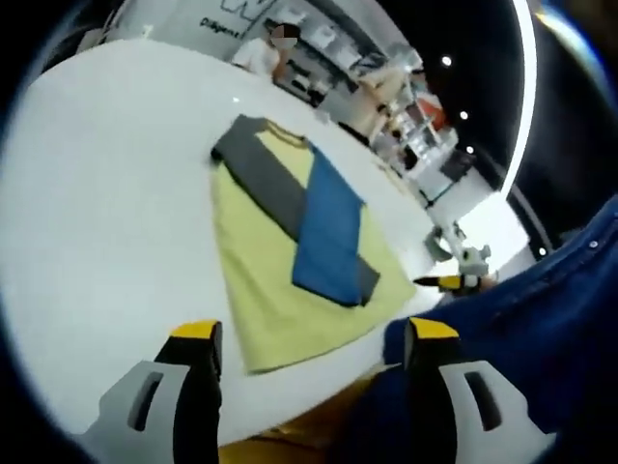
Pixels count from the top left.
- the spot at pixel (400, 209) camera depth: 81 cm
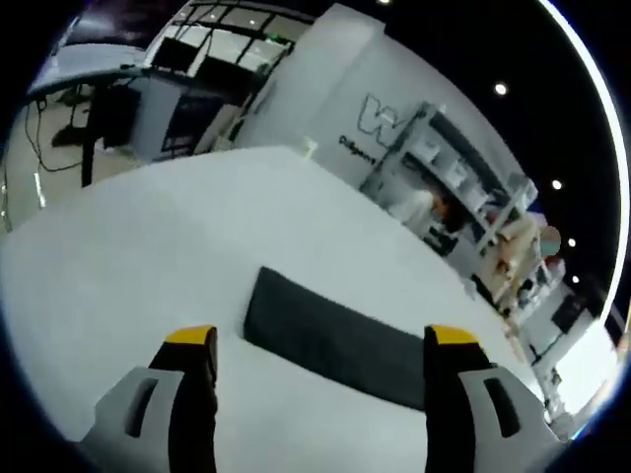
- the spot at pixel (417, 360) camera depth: 22 cm
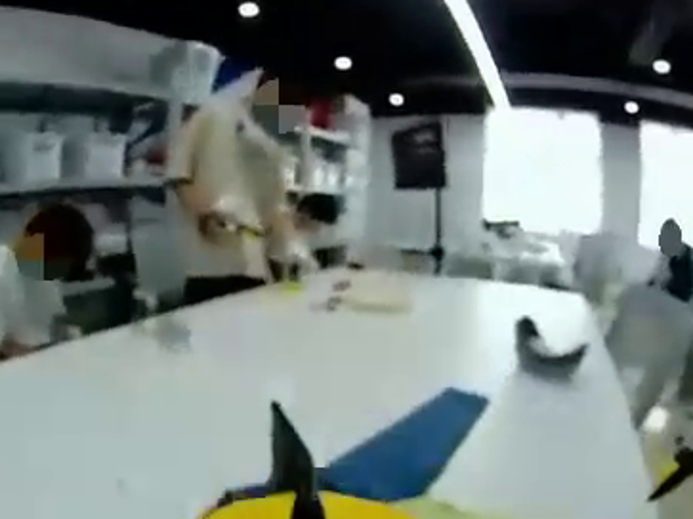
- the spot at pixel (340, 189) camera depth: 450 cm
